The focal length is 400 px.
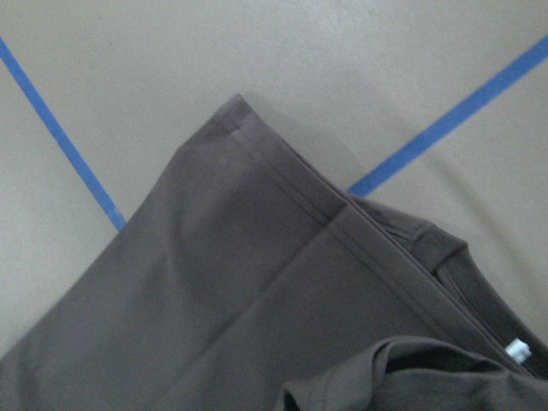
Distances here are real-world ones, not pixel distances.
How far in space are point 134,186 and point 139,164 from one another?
16 millimetres

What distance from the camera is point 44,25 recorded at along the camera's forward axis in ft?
0.962

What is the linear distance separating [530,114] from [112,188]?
26.6 cm

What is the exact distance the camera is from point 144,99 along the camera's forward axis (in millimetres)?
273

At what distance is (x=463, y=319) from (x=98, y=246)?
0.798ft

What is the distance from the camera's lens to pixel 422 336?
223mm

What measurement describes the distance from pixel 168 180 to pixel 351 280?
137mm

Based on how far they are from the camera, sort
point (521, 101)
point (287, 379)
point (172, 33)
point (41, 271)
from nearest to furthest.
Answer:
1. point (521, 101)
2. point (287, 379)
3. point (172, 33)
4. point (41, 271)

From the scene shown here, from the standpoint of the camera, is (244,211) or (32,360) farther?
(32,360)

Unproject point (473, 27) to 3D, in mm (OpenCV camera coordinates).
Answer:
(112, -100, 223)

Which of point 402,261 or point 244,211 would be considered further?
point 244,211

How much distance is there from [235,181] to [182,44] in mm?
99

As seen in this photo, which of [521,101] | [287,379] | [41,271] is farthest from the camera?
[41,271]

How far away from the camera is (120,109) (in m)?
0.278

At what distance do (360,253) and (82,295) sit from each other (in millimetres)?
201

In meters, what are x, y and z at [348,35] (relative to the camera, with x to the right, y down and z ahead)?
(0.044, -0.102, 0.239)

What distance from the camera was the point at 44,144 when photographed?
0.969 feet

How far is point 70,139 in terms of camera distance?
0.289 metres

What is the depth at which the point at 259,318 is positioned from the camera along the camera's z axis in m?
0.251

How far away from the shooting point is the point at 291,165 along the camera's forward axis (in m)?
0.246

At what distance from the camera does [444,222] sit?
0.742ft

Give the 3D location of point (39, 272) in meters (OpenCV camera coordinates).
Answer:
(-0.177, 0.052, 0.298)

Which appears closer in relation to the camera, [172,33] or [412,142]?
[412,142]
